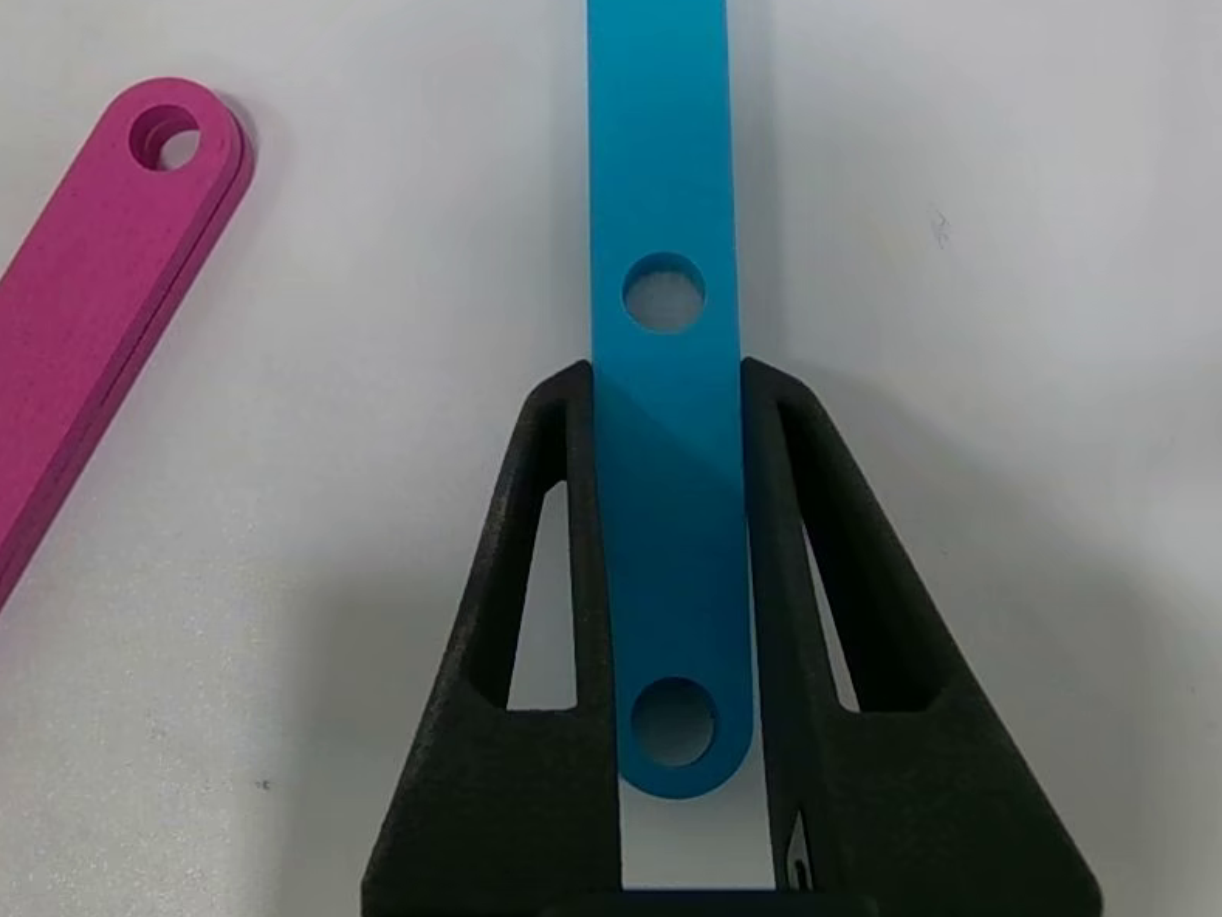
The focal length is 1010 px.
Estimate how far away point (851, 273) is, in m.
0.12
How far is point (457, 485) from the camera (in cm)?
12.1
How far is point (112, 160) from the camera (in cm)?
12.4
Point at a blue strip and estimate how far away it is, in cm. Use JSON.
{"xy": [662, 188], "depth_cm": 12.1}
